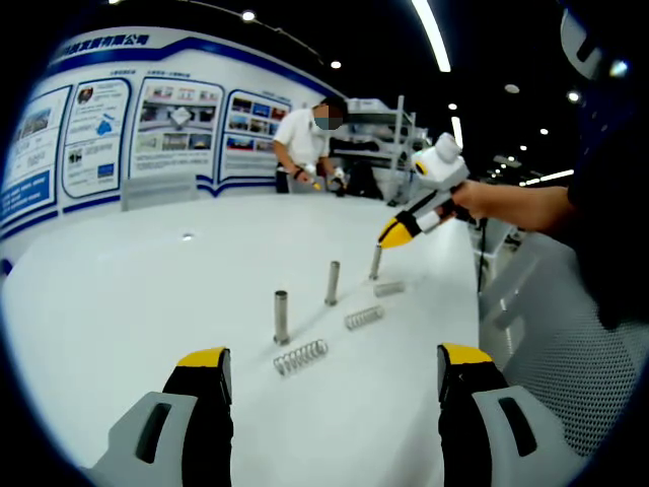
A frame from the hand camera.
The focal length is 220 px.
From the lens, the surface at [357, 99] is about 7.3 feet away.
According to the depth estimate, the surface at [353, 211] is 3.3 feet from the camera.
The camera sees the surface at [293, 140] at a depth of 4.6 feet.
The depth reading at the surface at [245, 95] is 6.0 feet.
